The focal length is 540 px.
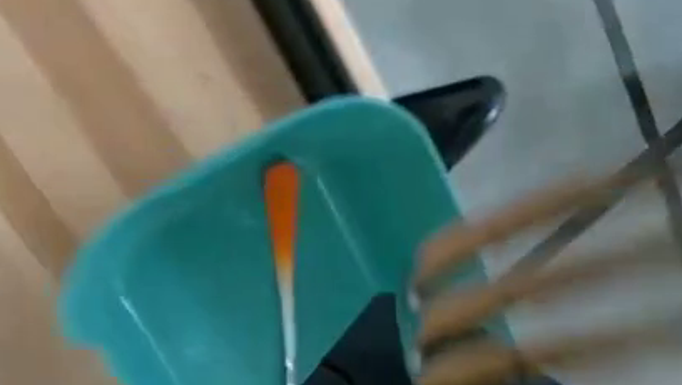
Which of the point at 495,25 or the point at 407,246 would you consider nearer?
the point at 407,246

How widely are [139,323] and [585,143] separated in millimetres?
1535

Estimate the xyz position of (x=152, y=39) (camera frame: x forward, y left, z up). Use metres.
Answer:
(0.249, 0.084, 0.068)

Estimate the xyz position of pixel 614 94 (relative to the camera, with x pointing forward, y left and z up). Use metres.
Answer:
(1.592, -0.806, 0.287)

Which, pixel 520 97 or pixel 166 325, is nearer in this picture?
pixel 166 325

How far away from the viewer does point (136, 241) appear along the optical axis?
0.775ft

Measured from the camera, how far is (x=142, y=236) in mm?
239

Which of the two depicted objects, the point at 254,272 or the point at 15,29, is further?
the point at 254,272

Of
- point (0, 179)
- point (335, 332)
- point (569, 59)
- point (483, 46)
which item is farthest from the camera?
point (569, 59)

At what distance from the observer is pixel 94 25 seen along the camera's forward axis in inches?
9.41

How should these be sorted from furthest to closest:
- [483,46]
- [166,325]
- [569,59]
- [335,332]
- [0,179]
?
[569,59] → [483,46] → [335,332] → [166,325] → [0,179]

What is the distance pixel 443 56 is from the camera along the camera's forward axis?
4.376ft

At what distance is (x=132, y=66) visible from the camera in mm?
246

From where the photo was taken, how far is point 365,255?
0.924ft

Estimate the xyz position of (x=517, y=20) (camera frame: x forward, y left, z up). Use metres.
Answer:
(1.425, -0.460, 0.444)

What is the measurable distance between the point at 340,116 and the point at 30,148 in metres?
0.131

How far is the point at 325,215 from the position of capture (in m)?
0.275

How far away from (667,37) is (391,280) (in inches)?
66.38

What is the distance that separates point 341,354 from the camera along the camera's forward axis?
7.5 centimetres

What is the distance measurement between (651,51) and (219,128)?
1.660 meters

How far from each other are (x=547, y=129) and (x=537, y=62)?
0.180 meters

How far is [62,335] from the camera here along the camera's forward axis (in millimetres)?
233

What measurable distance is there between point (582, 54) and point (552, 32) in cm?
12.7
